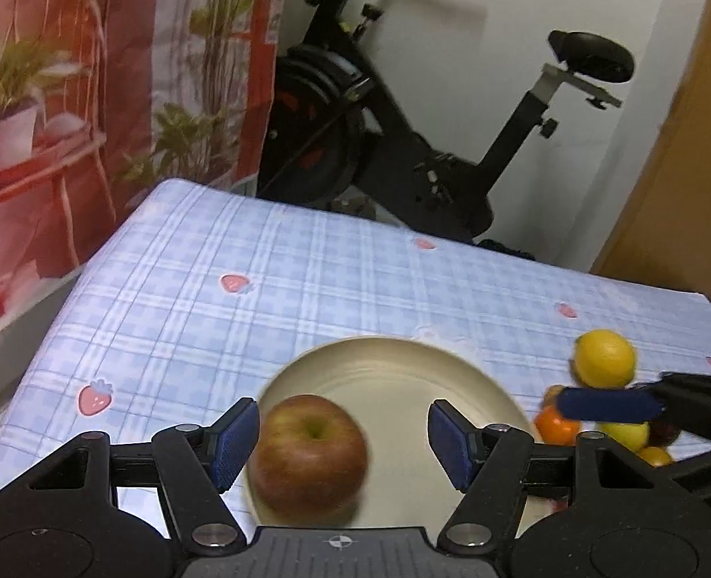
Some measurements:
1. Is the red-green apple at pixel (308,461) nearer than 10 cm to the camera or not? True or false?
false
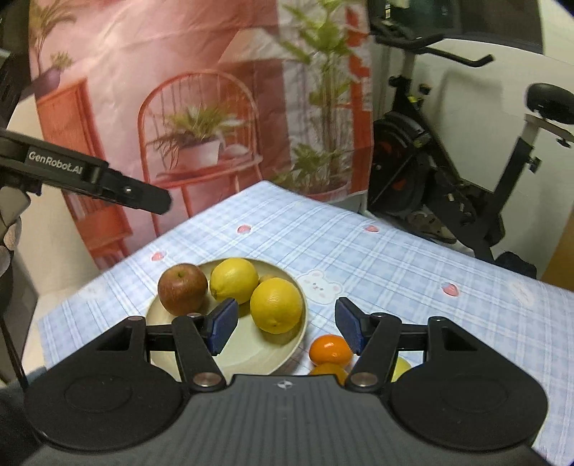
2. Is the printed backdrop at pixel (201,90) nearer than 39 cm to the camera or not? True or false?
false
